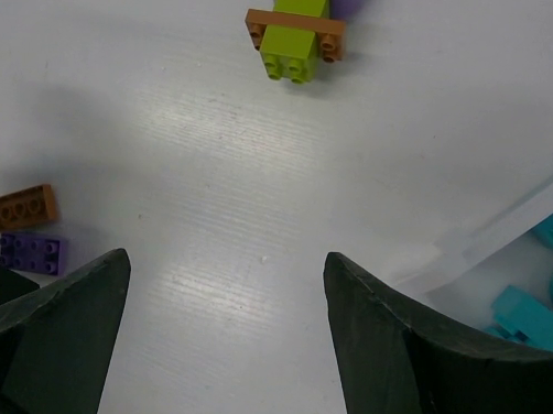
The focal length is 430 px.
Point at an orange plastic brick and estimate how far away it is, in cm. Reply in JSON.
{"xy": [19, 209], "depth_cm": 38.0}
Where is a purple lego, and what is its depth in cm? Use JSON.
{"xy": [26, 252], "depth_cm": 36.3}
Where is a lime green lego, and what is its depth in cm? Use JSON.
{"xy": [289, 48], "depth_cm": 26.5}
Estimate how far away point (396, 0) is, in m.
0.29
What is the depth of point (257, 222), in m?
0.32
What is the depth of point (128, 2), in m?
0.35
